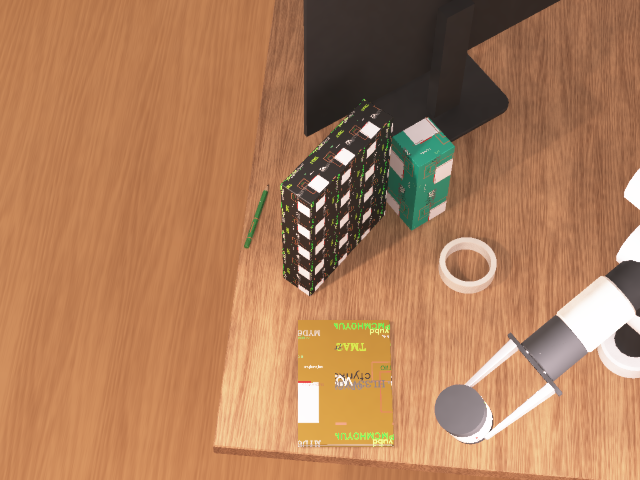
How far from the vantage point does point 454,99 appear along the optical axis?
2.476 metres

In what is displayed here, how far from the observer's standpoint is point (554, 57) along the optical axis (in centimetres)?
257.0

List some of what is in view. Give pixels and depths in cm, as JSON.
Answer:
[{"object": "box", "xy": [335, 196], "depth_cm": 213.6}]

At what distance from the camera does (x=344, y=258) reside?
2341 mm

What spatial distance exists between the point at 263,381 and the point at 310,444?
0.441 feet

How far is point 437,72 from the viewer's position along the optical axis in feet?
7.817

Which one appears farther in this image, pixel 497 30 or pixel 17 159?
pixel 17 159

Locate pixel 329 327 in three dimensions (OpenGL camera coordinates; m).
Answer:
(0.015, -0.141, -2.265)

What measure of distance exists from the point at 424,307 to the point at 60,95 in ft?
5.093

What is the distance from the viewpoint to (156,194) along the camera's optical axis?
3375mm

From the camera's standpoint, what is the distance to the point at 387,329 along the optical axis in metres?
2.264

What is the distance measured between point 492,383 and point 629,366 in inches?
8.47

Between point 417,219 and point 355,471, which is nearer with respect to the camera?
point 417,219

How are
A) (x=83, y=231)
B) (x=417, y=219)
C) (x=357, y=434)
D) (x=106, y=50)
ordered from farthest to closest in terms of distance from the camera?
(x=106, y=50), (x=83, y=231), (x=417, y=219), (x=357, y=434)

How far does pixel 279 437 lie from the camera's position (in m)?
2.177

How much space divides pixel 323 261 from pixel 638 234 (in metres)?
0.630

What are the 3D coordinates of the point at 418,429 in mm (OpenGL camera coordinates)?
(153, -294, -2185)

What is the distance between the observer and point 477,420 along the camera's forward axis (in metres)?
1.679
